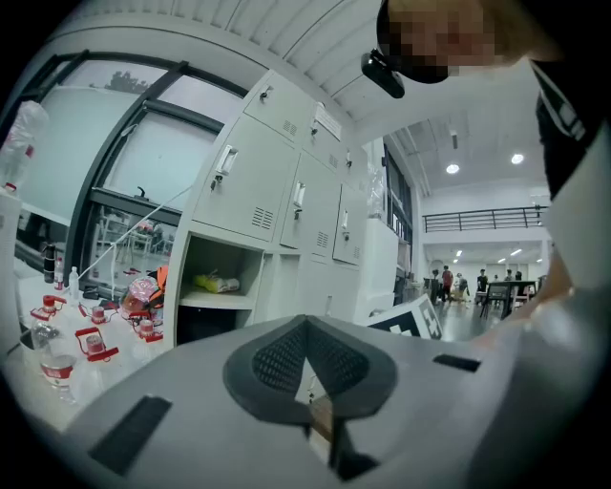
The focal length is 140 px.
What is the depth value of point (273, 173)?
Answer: 50.0 centimetres
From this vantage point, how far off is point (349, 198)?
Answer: 79.9 centimetres
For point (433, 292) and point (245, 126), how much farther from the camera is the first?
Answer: 330.2 centimetres
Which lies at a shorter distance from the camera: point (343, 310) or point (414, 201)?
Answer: point (343, 310)
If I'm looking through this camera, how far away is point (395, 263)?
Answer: 113.6 centimetres
